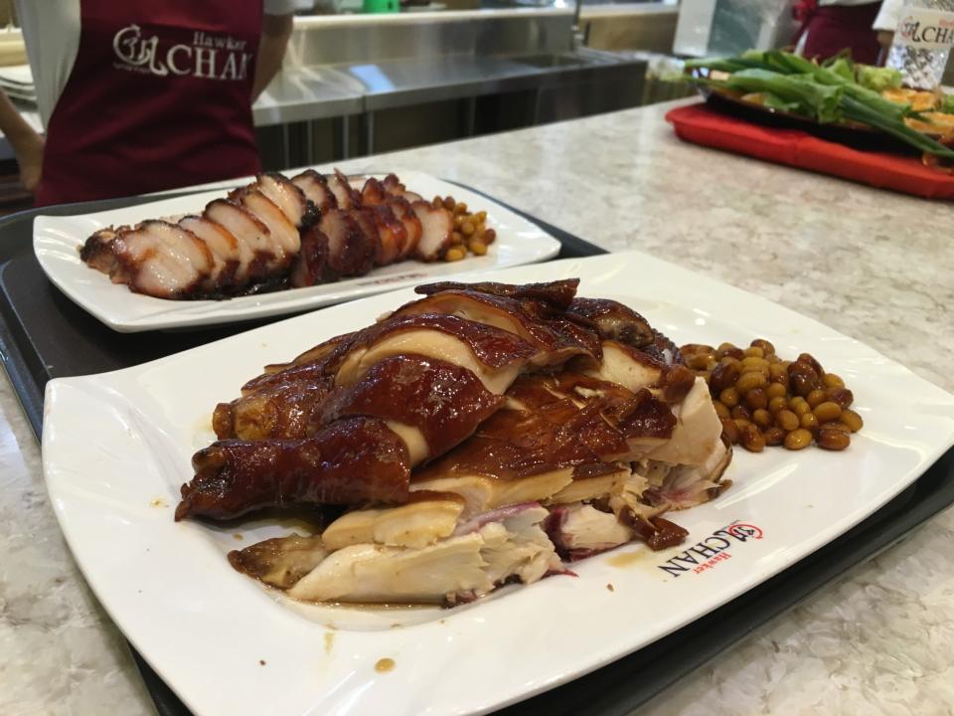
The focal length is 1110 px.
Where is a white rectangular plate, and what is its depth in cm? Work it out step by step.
Pixel: (275, 302)
Edges: (49, 274), (557, 243)
Span in pixels = √((557 - 49)² + (274 - 243)²) = 509 px
Physical span ≈ 29.0 cm
Distance = focal length × physical span / span in pixels = 1110 × 29.0 / 509 = 63.2 cm
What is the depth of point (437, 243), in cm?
70.2
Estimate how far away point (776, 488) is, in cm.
48.1
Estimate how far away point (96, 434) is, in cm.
46.5
